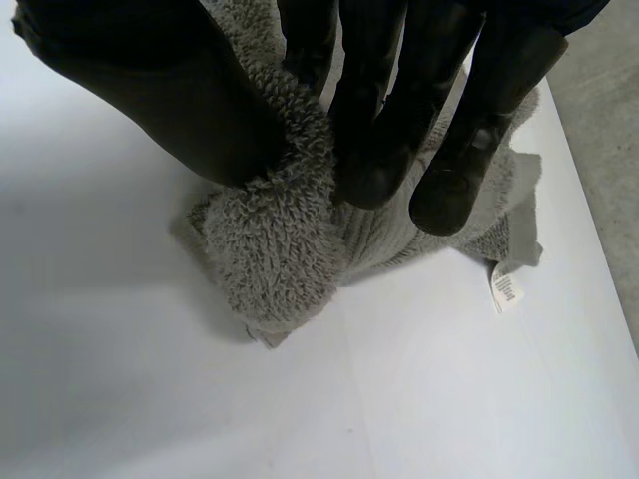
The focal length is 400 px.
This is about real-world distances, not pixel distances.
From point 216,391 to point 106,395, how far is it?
0.04 meters

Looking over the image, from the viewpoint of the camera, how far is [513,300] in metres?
0.32

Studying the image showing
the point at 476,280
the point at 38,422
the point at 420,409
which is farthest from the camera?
the point at 476,280

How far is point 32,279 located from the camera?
0.385 feet

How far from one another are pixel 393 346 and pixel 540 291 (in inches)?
8.98

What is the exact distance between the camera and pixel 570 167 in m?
0.56

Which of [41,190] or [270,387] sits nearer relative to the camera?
[41,190]

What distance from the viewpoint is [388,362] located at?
0.21 m

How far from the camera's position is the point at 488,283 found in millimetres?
300

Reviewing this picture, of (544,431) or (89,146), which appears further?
(544,431)

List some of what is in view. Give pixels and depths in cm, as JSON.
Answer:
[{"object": "small white label", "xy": [507, 286], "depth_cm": 32.1}]

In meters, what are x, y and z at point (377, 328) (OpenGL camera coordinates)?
(0.033, -0.049, -0.208)

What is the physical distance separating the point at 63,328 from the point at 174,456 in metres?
0.06

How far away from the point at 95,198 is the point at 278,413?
0.349ft

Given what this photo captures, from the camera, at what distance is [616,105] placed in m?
0.55

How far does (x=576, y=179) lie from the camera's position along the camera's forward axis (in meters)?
0.56

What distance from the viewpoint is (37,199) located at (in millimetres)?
123

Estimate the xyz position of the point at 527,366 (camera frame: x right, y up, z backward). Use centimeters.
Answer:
(16.8, -10.4, -30.9)
